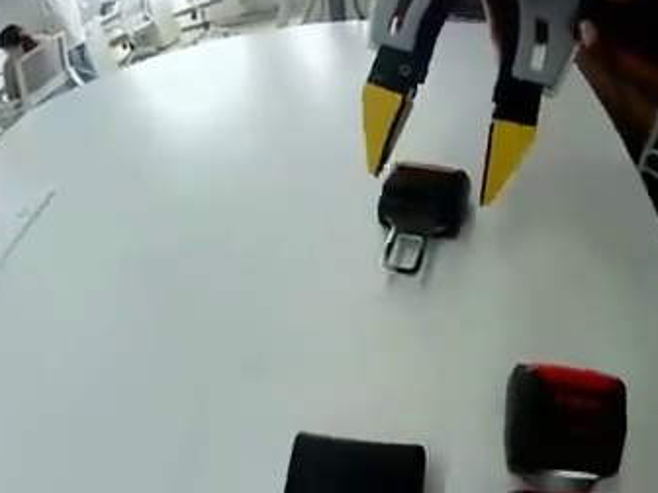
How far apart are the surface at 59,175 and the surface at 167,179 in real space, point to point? approx. 18.3 centimetres
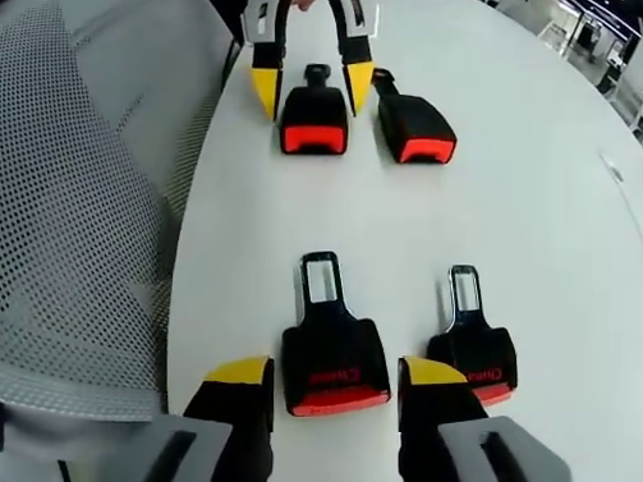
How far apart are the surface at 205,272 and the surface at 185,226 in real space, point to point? approx. 4.0 centimetres
